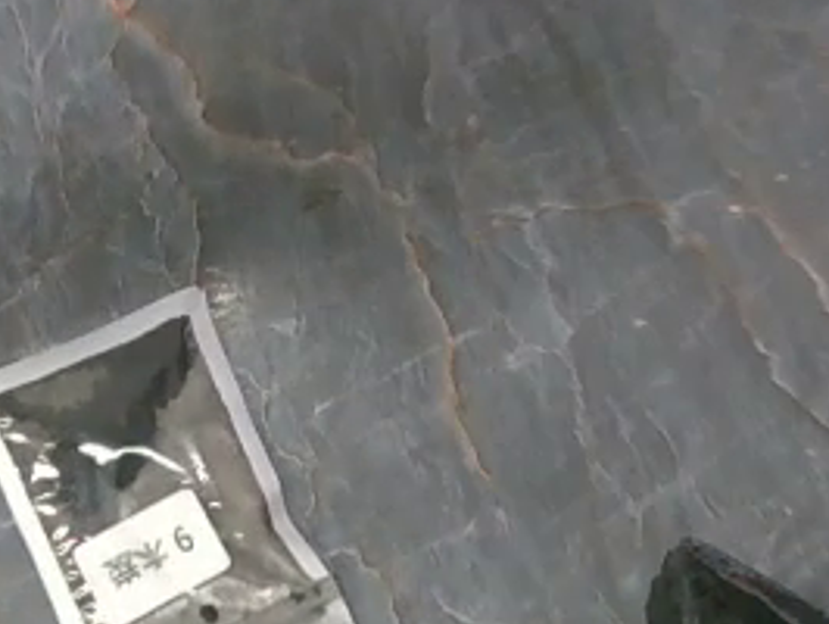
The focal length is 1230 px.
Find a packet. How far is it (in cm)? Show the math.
Location: (210, 622)
Edge pixels: (47, 586), (276, 480)
Apparent span = sqrt((276 - 47)^2 + (586 - 480)^2) = 252 px
True span ≈ 5.6 cm
Depth = focal length * true span / apparent span = 1230 * 5.6 / 252 = 27.3 cm
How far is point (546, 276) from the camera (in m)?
0.29
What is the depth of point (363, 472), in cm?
28.1
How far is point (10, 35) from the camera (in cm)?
28.0
